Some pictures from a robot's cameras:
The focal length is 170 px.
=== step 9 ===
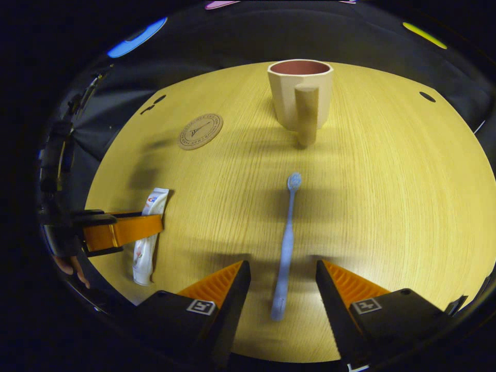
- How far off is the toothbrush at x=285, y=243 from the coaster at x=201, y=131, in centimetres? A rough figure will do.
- 24 cm.
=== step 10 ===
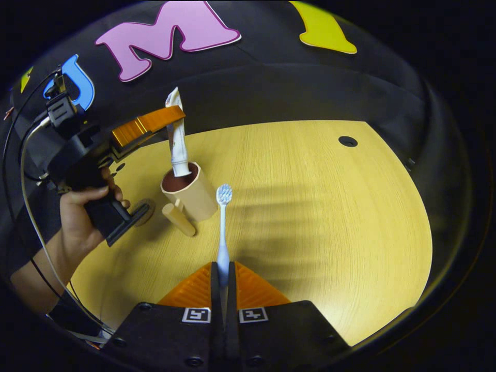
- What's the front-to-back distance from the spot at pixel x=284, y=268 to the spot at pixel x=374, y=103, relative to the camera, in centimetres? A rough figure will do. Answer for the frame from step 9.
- 6 cm.
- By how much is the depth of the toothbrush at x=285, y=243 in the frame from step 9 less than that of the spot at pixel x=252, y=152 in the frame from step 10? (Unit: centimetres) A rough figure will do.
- 26 cm.
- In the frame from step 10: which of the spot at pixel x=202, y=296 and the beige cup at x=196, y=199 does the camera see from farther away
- The beige cup at x=196, y=199.
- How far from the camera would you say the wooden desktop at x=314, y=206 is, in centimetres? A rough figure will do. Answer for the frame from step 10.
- 27 cm.
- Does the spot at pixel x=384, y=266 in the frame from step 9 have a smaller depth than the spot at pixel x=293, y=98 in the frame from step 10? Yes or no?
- Yes.
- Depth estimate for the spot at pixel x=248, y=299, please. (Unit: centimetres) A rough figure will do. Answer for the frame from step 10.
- 8 cm.
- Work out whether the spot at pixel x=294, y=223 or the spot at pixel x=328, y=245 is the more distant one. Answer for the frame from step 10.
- The spot at pixel x=294, y=223.
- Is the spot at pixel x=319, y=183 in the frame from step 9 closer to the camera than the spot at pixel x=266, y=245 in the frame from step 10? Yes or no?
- Yes.
